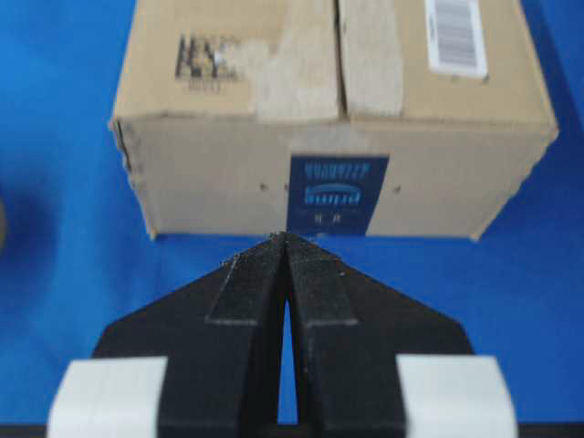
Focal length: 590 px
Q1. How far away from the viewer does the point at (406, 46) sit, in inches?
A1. about 11.2 in

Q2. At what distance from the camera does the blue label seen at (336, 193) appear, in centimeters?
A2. about 31.2 cm

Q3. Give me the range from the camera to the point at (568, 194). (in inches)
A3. about 15.1 in

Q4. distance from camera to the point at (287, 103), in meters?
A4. about 0.263 m

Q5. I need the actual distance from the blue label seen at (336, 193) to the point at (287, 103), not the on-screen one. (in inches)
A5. about 2.6 in

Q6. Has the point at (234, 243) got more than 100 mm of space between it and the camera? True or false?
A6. true

